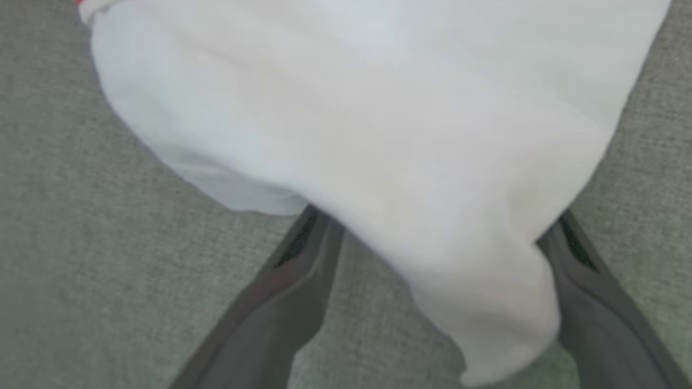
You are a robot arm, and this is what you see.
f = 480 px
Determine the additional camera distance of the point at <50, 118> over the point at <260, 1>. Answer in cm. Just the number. 5.1
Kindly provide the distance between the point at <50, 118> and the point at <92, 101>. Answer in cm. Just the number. 1.7
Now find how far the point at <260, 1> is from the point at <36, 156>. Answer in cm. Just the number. 9.8
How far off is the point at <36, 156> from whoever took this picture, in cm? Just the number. 17.1
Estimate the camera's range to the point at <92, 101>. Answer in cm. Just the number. 16.4
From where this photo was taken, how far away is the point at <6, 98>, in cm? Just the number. 18.0
